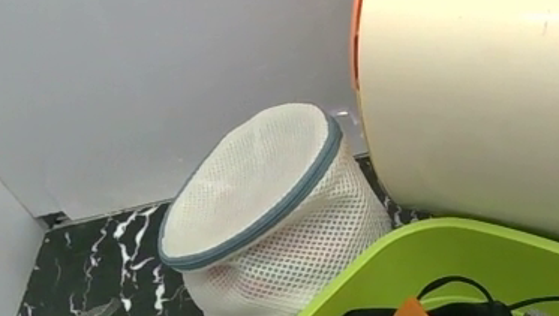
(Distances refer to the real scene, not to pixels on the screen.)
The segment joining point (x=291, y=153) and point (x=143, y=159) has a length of 0.269 m.
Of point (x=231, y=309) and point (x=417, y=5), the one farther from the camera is point (x=231, y=309).
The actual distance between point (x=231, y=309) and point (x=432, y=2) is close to 0.234 m.
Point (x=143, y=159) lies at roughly 0.680 m from the camera.
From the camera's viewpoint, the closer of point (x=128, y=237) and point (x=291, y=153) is point (x=291, y=153).
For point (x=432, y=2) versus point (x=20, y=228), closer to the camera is point (x=432, y=2).
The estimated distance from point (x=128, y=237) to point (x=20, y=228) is 0.139 m.
